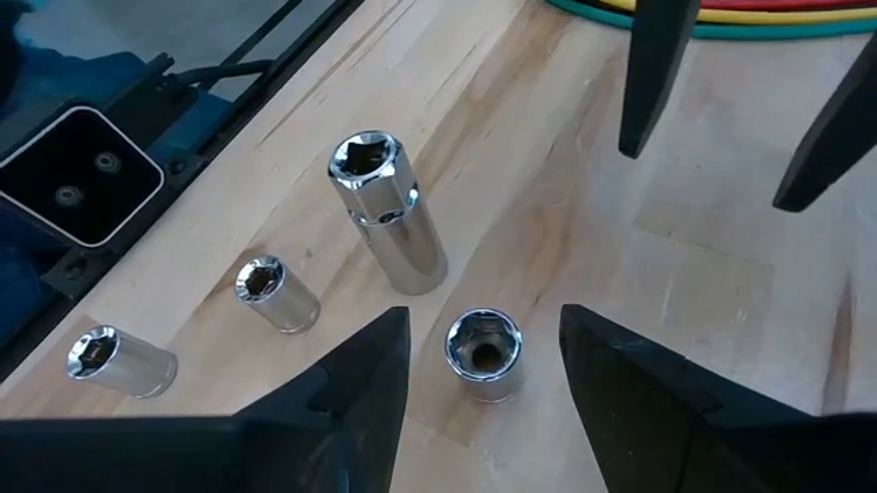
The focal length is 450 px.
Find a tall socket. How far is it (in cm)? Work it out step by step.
Pixel: (391, 206)
Edge pixels: (359, 230), (420, 197)
Apparent size = sqrt((420 - 359)**2 + (230 - 197)**2) = 69 px
True size ~ 1.9 cm
Depth = focal length * true size / apparent size = 450 * 1.9 / 69 = 12.4 cm
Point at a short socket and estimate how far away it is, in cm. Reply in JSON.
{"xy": [483, 352], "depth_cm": 12.0}
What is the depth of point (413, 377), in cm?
13.9
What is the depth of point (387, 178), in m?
0.11
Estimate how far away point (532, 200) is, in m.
0.17
